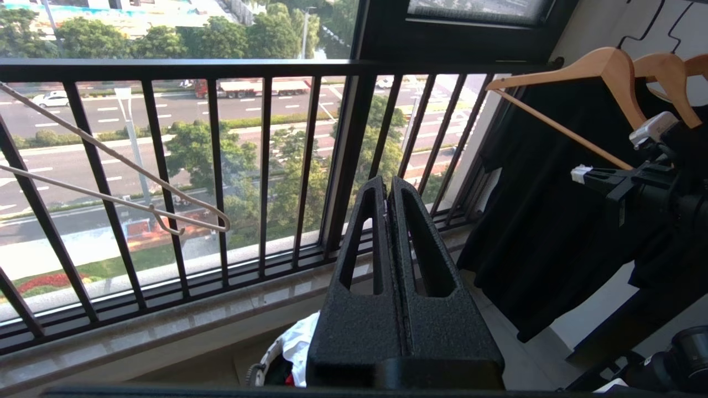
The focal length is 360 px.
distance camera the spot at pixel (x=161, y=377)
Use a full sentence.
Looking through the camera, the spot at pixel (x=161, y=377) is about 1058 mm away.
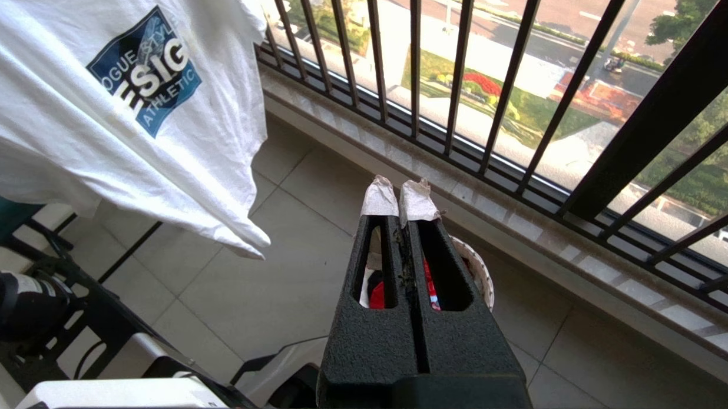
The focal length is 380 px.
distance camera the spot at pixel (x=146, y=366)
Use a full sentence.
Looking through the camera, the spot at pixel (x=146, y=366) is about 479 mm away.
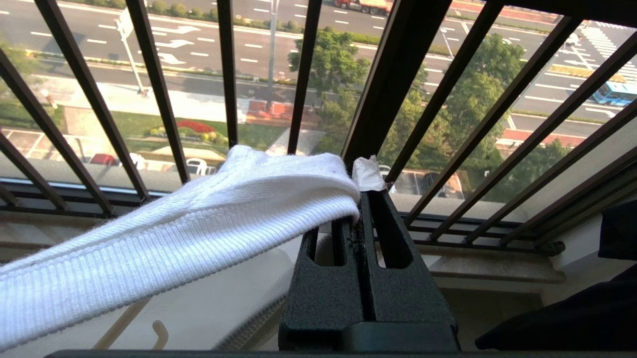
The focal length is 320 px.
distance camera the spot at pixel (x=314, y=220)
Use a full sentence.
Looking through the camera, the spot at pixel (x=314, y=220) is about 88 mm away.
